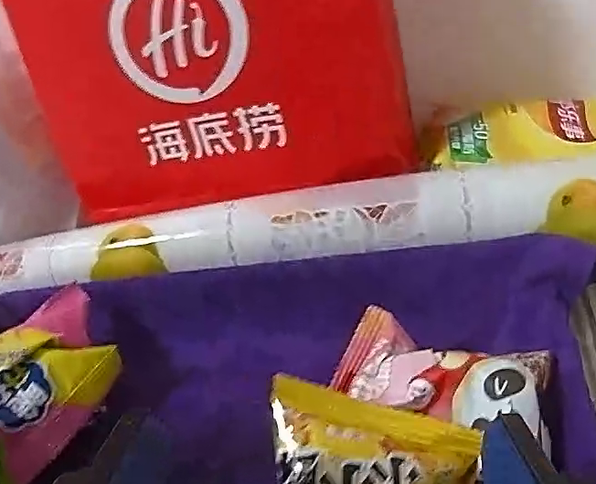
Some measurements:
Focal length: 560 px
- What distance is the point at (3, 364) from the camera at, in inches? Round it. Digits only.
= 9
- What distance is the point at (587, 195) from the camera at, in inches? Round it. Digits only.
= 10
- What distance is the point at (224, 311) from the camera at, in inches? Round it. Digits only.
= 12
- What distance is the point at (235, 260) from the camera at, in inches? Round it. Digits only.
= 12
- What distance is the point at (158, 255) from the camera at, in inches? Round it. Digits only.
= 12
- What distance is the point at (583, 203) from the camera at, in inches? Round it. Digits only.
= 10
